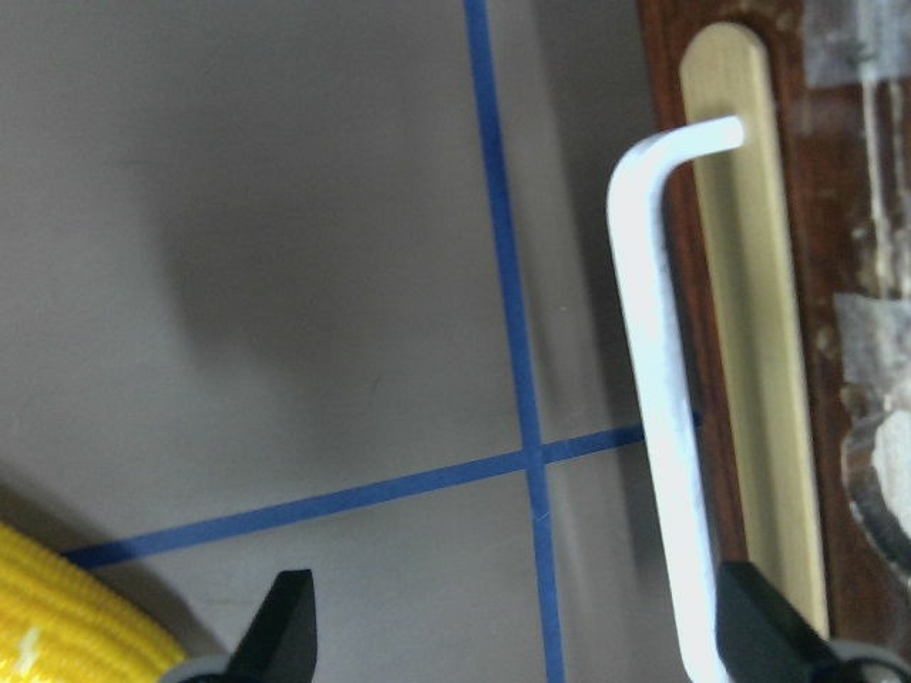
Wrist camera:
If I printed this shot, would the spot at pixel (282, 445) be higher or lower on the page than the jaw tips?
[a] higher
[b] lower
a
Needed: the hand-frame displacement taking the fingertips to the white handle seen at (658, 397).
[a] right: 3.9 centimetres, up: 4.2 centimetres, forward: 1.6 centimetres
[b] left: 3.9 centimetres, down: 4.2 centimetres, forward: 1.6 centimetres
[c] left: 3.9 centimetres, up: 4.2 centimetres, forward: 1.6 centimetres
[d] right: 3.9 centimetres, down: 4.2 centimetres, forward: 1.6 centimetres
a
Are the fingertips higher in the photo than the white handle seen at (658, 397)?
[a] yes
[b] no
b
